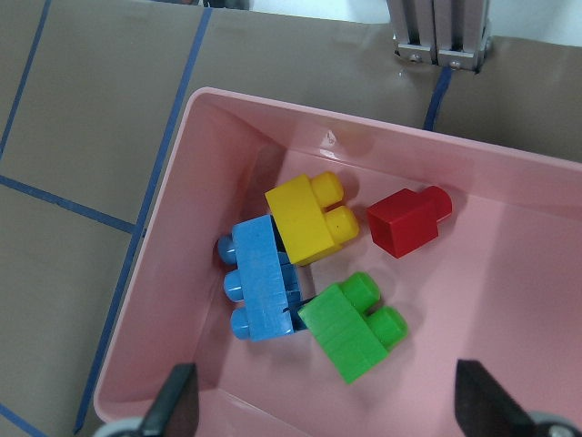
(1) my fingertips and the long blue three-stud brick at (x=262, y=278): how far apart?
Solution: 17.8 cm
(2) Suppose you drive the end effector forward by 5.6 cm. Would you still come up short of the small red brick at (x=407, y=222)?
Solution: Yes
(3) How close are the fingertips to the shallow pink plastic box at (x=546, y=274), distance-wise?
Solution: 21.4 cm
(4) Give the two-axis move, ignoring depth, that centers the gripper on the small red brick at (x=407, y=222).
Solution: 6.7 cm to the right / 4.0 cm up
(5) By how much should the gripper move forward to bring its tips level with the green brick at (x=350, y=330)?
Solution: 14.0 cm
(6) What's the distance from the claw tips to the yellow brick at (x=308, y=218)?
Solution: 17.6 cm
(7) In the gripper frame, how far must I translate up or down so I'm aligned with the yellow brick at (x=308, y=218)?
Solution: 3.9 cm up
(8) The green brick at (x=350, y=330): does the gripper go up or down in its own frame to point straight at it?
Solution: Down
